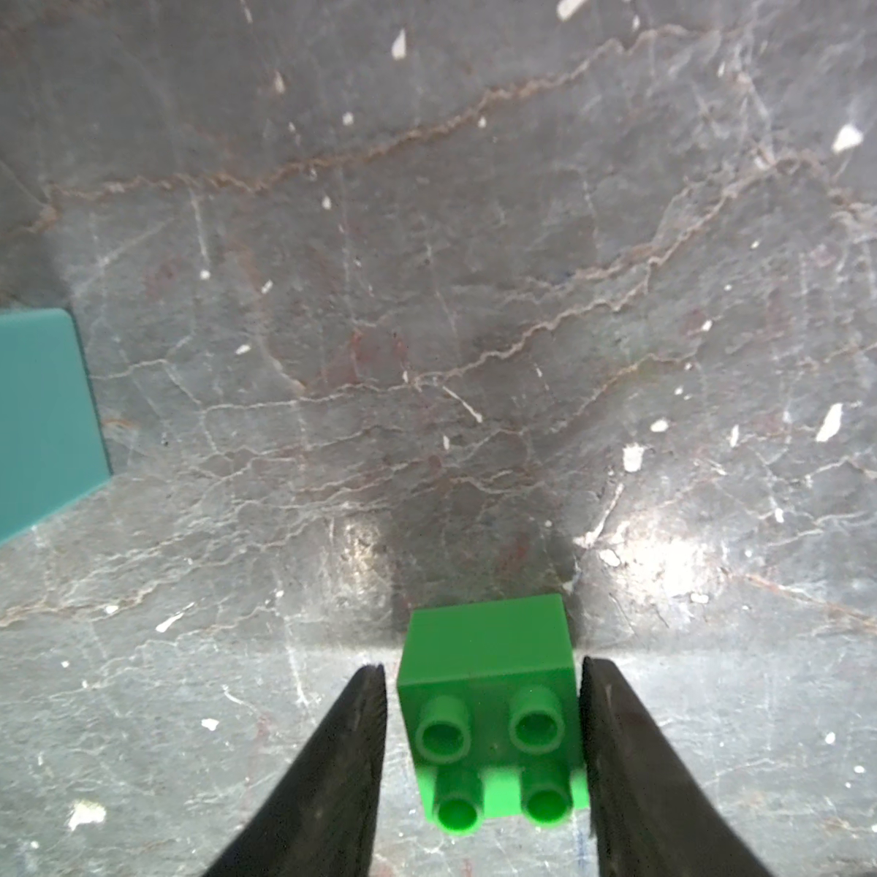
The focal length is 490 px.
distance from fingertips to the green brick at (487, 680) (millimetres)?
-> 16 mm
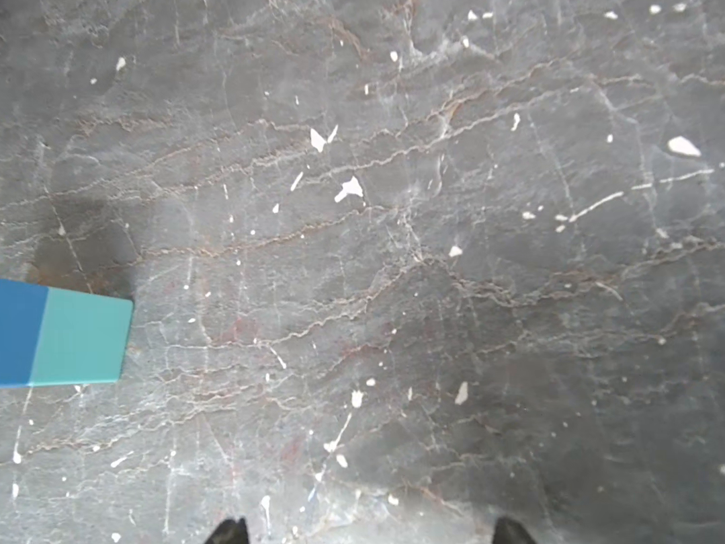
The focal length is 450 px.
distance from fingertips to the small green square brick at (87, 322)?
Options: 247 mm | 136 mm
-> 136 mm
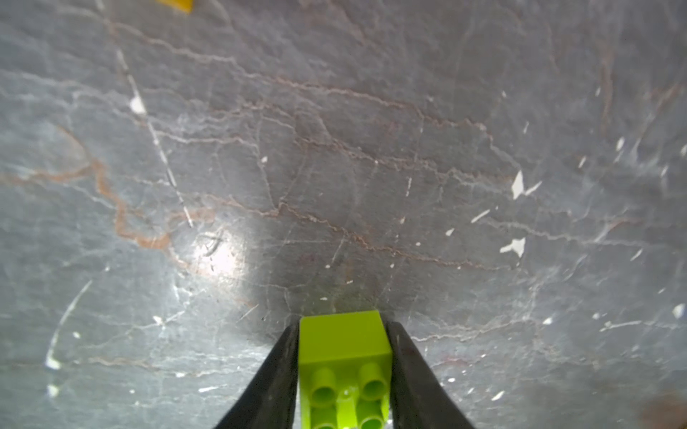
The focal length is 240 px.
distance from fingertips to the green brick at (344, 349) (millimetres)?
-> 17 mm
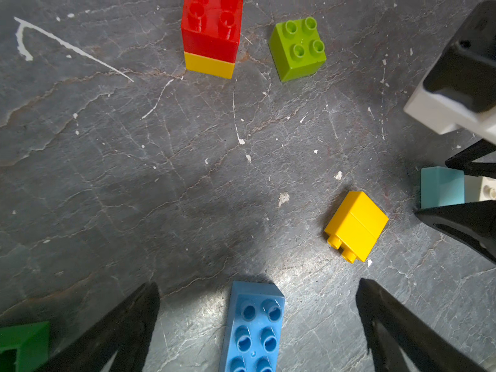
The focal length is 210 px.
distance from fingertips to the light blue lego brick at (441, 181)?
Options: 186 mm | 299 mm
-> 186 mm
